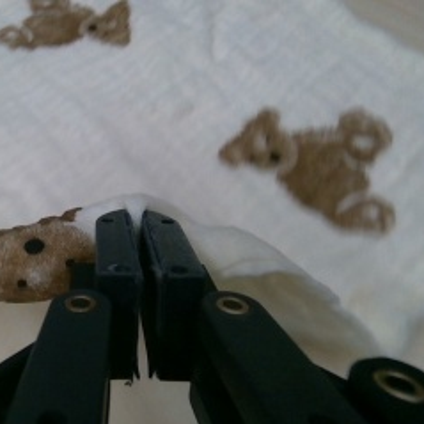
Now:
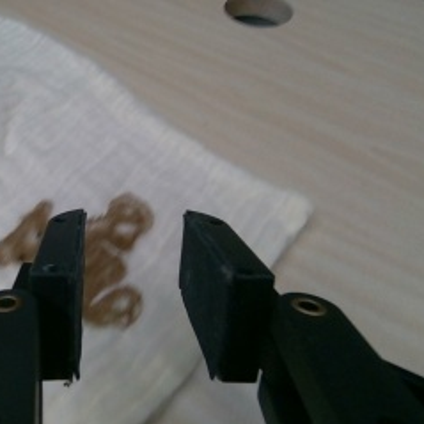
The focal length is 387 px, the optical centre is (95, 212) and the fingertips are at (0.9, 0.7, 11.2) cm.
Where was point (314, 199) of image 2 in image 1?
out of view
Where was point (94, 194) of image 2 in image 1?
[323, 105]
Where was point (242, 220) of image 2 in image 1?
out of view
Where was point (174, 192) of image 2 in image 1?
[415, 110]
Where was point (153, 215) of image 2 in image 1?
[391, 132]
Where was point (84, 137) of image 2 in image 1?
[300, 49]
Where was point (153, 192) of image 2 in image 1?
[389, 109]
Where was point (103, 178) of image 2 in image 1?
[330, 90]
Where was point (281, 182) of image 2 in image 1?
out of view
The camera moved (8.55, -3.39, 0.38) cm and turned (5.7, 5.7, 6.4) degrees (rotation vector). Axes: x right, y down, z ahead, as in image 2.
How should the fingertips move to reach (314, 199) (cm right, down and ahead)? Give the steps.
Match in image 1: out of view, so can't triangulate
Estimated depth ~ 18.6 cm
Right of the camera = (x - centre x) * depth / focal length = (314 - 95) * 18.6 / 387 = 10.5 cm
Down from the camera = (y - centre y) * depth / focal length = (199 - 212) * 18.6 / 387 = -0.6 cm
From the fingertips = (right, down, depth) - fingertips = (10.5, -0.6, 18.6) - (0.9, 0.7, 11.2) = (9.6, -1.3, 7.4) cm
If I closed now, would that point be between the fingertips? no
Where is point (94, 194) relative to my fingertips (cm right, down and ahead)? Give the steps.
Match in image 1: (323, 105)
Lens distortion: small
Without the rotation = (323, 105) rotated by (-5.7, -5.7, -6.4) degrees = (259, 129)
Parallax in x = 259 - 94 = 165 px
Pixels from centre = 259 - 95 = 164 px
Depth = (focal length * move right - pixels from centre * move ahead) / parallax = (387 * 8.55 - 164 * 0.38) / 165 = (3308.85 - 62.32) / 165 = 3246.53 / 165 = 19.7 cm
Right of the camera = (x - centre x) * depth / focal length = (94 - 95) * 19.7 / 387 = -0.1 cm
Down from the camera = (y - centre y) * depth / focal length = (194 - 212) * 19.7 / 387 = -0.9 cm
From the fingertips = (right, down, depth) - fingertips = (-0.1, -0.9, 19.7) - (0.9, 0.7, 11.2) = (-1.0, -1.6, 8.5) cm
If I closed now, would that point be between the fingertips? no
